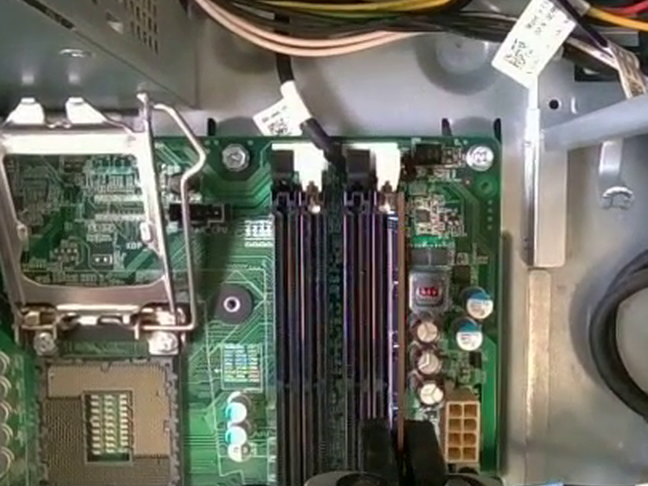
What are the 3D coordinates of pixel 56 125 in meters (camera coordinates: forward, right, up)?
(0.163, -0.068, 0.030)

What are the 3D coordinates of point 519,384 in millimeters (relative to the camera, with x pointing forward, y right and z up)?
(203, 64, -46)

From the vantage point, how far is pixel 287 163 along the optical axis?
16.9cm

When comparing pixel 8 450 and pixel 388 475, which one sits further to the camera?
pixel 8 450

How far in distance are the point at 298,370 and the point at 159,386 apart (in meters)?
0.043

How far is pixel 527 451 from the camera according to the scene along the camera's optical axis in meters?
0.204

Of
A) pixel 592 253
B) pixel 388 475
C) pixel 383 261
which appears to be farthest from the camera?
pixel 592 253

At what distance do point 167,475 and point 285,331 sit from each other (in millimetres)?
58

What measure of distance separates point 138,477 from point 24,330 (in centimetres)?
5.6

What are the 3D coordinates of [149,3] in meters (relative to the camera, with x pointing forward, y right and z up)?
(0.151, -0.041, 0.056)

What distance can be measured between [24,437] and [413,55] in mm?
167

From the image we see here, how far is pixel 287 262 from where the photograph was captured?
184 mm

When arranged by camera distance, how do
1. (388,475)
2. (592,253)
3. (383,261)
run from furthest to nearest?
1. (592,253)
2. (383,261)
3. (388,475)

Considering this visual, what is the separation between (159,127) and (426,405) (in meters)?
0.114

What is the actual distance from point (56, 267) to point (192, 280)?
0.135 ft

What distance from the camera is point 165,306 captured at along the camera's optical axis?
0.187m

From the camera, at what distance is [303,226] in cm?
18.3

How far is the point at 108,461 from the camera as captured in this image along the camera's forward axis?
194 millimetres

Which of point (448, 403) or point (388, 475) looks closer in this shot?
point (388, 475)

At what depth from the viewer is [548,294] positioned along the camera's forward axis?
7.98 inches

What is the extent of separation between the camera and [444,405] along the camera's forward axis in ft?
0.594

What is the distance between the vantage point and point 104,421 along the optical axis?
0.636 ft
